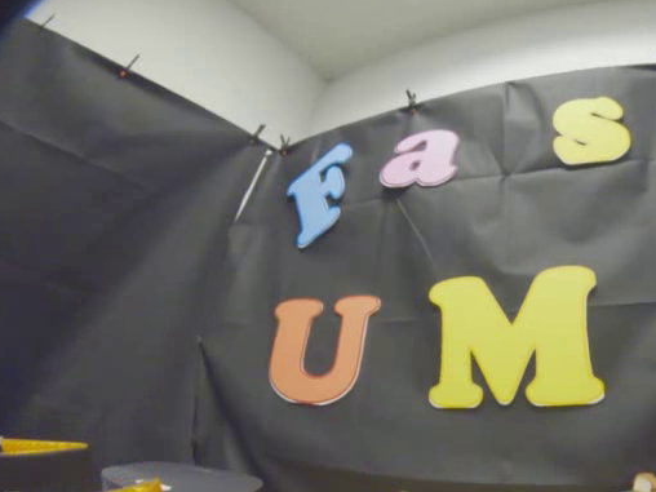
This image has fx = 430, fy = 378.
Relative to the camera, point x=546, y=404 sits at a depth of 65.2 cm.
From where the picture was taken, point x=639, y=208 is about 74.8 cm away.
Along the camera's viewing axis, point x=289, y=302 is 123.5 cm out.
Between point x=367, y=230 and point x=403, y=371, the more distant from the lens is point x=367, y=230.
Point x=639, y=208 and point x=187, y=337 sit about 135.9 cm from each other.
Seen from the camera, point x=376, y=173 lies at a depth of 131.0 cm.
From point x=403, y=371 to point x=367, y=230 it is 47.3 cm.
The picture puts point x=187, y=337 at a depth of 134.8 cm.
